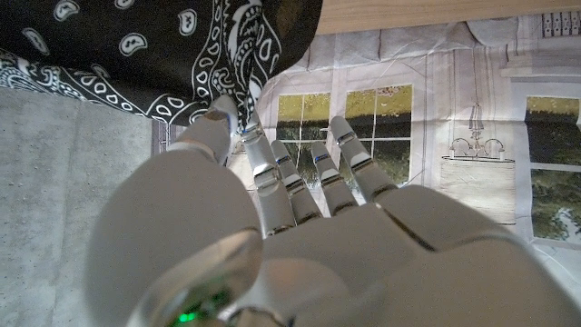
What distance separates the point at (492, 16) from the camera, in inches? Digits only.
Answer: 17.0
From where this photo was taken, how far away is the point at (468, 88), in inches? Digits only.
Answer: 16.5
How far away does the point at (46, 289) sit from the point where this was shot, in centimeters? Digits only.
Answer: 64.8
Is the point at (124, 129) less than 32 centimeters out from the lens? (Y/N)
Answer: N
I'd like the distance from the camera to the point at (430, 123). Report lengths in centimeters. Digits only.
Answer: 43.0
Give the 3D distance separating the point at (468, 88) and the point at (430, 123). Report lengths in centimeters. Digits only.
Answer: 9.6
